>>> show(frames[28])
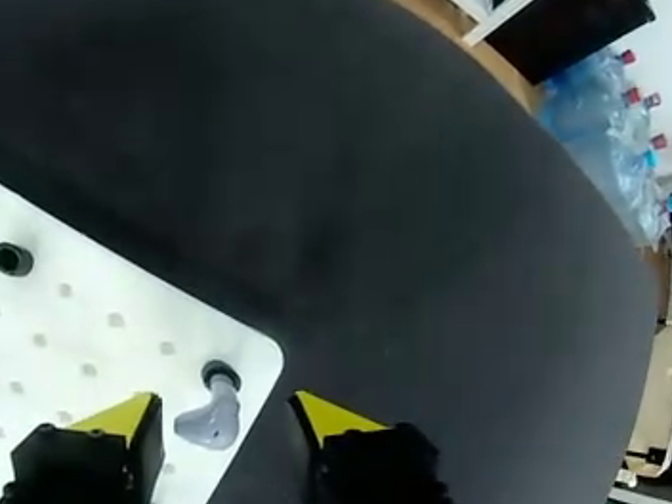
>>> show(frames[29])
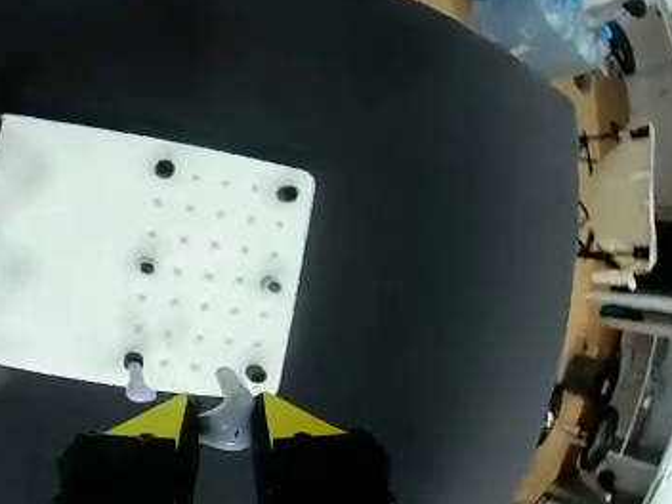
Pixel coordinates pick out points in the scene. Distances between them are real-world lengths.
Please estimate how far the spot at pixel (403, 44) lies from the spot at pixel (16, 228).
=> 327 millimetres
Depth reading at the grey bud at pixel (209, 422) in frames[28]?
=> 96 millimetres
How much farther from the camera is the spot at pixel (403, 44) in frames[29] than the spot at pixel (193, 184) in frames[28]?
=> 177 millimetres
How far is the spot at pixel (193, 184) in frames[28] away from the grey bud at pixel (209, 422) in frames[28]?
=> 84 millimetres
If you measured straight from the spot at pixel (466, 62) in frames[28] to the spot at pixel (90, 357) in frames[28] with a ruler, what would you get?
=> 239 millimetres
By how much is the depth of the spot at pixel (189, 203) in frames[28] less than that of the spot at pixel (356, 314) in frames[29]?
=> 161 millimetres
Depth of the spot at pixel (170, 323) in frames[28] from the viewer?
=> 124 millimetres
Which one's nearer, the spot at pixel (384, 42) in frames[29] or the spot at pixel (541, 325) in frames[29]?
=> the spot at pixel (384, 42) in frames[29]
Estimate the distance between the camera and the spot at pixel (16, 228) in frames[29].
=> 183 millimetres
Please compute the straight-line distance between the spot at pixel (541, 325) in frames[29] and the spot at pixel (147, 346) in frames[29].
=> 404 millimetres
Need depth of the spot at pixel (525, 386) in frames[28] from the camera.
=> 203 millimetres
